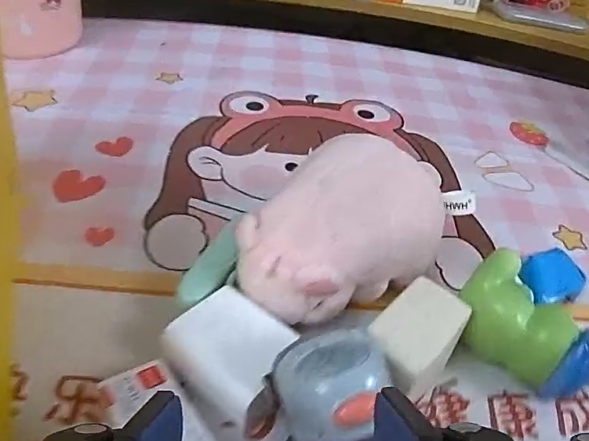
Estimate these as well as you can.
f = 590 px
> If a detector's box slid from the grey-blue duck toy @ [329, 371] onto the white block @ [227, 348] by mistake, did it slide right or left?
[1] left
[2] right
1
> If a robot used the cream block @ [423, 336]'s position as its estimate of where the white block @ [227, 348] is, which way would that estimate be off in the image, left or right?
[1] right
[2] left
1
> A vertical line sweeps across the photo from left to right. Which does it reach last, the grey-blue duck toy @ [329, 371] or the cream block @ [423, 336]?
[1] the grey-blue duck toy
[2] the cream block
2
